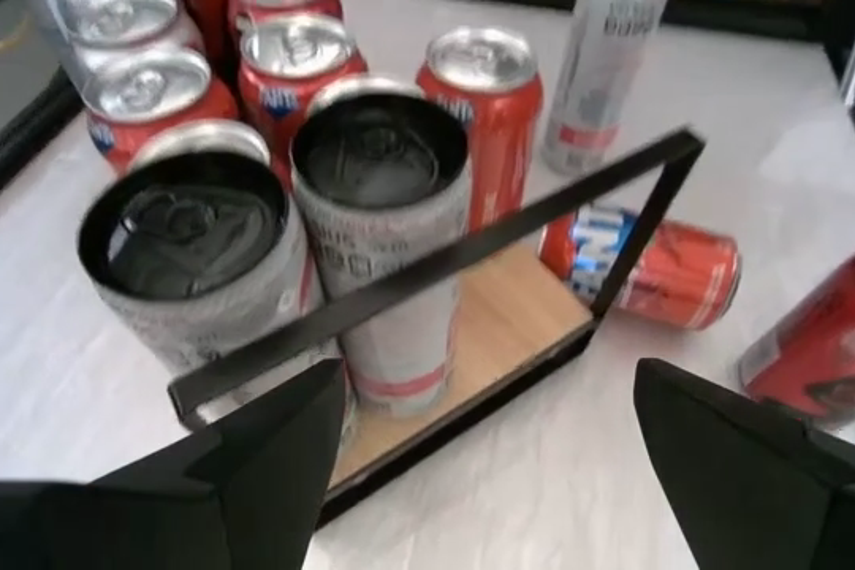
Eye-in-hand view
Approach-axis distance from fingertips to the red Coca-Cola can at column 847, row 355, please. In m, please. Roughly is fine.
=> 0.12 m.
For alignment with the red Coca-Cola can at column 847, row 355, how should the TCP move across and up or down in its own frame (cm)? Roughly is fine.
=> Right by 19 cm, then down by 6 cm.
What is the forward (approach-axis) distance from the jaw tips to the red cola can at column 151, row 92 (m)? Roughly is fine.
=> 0.14 m.
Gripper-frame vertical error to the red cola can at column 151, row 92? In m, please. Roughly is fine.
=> Up by 0.06 m.
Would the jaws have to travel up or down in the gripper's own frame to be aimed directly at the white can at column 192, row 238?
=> Up.
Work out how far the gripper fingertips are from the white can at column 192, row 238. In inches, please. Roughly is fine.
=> 3 in.
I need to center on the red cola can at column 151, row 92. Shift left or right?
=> Left.
